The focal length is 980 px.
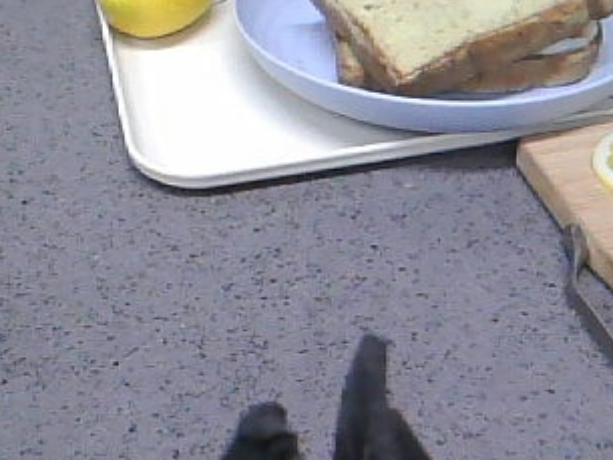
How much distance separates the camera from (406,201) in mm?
453

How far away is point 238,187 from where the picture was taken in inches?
18.16

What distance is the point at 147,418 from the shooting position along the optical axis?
360 mm

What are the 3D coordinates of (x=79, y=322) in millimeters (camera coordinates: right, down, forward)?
(-91, 37, 396)

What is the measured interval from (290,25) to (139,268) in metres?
0.203

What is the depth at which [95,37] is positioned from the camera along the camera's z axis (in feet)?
1.861

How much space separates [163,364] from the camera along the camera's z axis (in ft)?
1.243

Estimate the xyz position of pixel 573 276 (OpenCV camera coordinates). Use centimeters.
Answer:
(11.0, 1.9, 40.2)

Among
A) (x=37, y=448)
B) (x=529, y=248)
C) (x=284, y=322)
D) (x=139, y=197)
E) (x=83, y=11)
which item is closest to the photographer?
(x=37, y=448)

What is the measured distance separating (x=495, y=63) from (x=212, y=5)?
0.666 feet

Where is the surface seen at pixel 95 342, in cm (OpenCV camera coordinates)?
(-8.3, 4.4, 38.8)

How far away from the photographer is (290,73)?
461 millimetres

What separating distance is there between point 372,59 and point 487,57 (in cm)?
5.3

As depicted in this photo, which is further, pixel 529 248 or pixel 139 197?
pixel 139 197

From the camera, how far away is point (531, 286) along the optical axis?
1.348 ft

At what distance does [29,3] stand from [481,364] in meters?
0.369

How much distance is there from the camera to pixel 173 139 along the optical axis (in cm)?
48.6

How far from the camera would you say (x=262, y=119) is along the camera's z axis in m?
0.500

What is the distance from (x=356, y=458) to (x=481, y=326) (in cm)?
29.6

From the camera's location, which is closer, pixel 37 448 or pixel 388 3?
pixel 37 448

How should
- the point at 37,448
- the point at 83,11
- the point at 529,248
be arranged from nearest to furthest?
1. the point at 37,448
2. the point at 529,248
3. the point at 83,11

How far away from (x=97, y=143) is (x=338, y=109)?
12.1 centimetres

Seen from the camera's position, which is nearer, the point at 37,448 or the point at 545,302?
the point at 37,448
